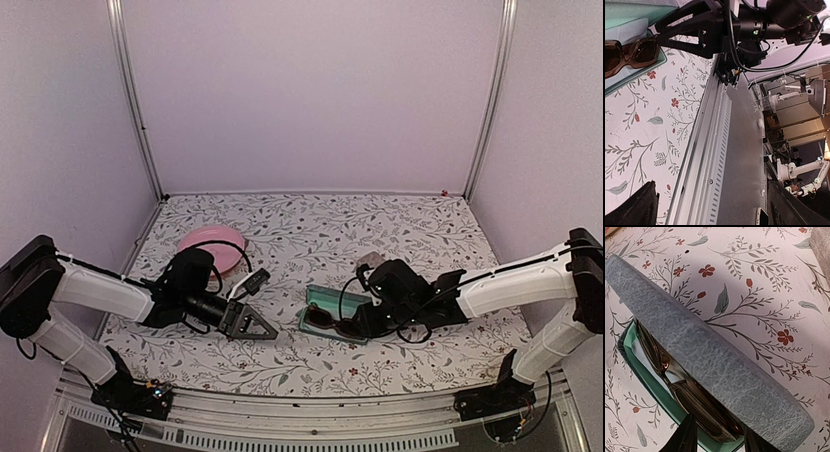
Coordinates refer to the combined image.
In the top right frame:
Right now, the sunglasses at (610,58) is 6.5 in from the gripper tips.
